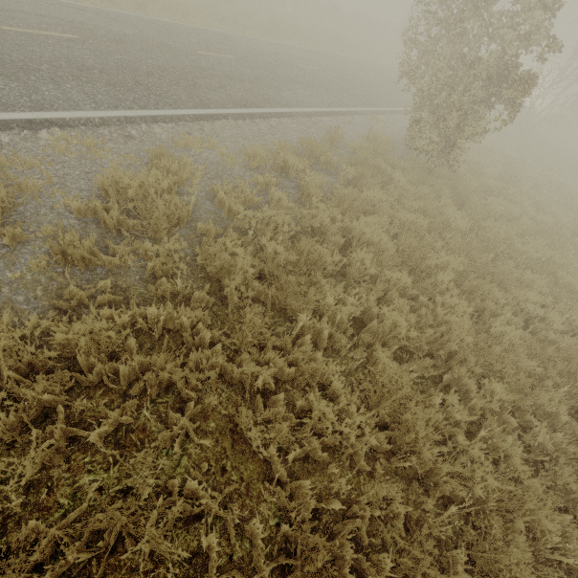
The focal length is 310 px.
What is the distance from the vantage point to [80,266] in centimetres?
365

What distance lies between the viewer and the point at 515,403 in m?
4.33

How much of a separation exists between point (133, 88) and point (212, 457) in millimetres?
7740

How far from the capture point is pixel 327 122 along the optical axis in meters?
10.1

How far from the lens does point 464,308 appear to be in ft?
16.1

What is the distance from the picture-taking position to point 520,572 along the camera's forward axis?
9.06 ft

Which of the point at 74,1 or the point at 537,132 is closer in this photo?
the point at 74,1

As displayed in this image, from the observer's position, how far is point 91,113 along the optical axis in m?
5.76

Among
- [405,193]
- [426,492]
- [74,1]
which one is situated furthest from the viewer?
[74,1]

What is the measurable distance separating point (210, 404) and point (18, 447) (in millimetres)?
1592

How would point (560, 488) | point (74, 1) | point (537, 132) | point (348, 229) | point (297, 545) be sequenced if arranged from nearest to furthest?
point (297, 545) < point (560, 488) < point (348, 229) < point (74, 1) < point (537, 132)

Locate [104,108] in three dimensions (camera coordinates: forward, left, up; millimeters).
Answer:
(6006, 3592, 3524)

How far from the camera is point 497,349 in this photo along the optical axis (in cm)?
440

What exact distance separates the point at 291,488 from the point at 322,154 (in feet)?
23.1

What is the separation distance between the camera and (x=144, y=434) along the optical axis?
2.95 meters

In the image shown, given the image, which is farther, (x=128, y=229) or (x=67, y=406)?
(x=128, y=229)

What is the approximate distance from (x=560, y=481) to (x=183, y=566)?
168 inches

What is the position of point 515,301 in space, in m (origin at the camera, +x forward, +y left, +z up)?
(6.24, -4.66, -0.26)

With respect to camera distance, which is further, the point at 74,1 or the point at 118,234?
the point at 74,1

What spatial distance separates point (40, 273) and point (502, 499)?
575cm

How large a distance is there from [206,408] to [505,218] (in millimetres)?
10062

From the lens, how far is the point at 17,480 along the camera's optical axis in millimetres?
2488
